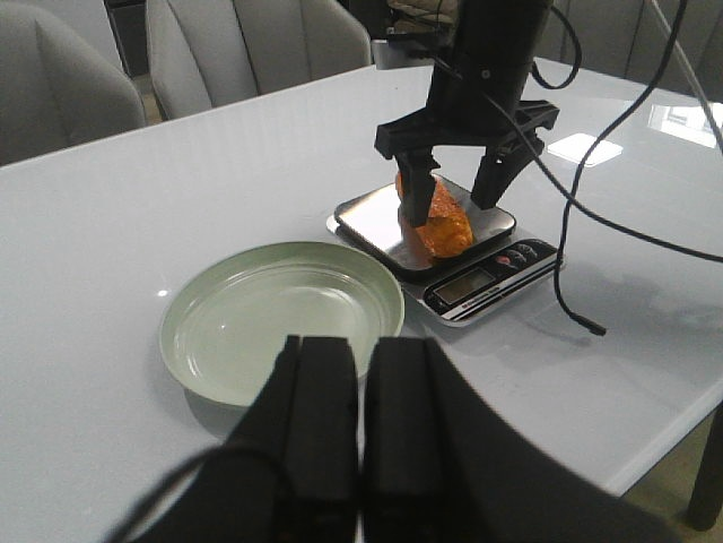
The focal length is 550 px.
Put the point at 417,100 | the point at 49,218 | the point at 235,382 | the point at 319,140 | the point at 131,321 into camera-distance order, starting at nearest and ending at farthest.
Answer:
the point at 235,382 < the point at 131,321 < the point at 49,218 < the point at 319,140 < the point at 417,100

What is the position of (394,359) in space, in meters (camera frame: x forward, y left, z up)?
(0.104, -0.006, -0.021)

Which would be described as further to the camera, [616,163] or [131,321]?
[616,163]

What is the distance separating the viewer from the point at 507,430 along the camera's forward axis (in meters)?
0.079

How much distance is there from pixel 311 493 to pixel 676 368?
0.425 meters

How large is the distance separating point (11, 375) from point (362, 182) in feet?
1.338

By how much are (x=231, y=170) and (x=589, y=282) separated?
0.460m

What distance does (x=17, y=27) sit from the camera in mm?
966

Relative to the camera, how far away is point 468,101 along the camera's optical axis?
39.6 cm

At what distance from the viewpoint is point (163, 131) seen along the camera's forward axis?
2.776 ft

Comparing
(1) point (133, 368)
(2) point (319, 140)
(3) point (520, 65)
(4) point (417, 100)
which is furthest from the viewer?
(4) point (417, 100)

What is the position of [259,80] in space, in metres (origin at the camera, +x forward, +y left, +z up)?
(1.243, 0.231, 0.370)

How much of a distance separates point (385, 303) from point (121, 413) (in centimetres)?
21.7

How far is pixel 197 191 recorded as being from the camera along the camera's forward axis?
687mm

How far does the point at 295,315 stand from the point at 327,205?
0.198 meters

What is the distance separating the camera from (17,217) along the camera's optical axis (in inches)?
25.95

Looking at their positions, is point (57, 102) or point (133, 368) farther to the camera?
point (57, 102)

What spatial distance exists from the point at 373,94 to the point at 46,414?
0.690m

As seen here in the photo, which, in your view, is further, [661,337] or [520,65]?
[661,337]

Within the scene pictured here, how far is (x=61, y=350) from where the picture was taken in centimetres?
46.8

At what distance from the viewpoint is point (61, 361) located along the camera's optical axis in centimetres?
45.8

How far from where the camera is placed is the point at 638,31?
107.4 cm

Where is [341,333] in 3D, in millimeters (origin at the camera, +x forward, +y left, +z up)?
(455, 17, -71)
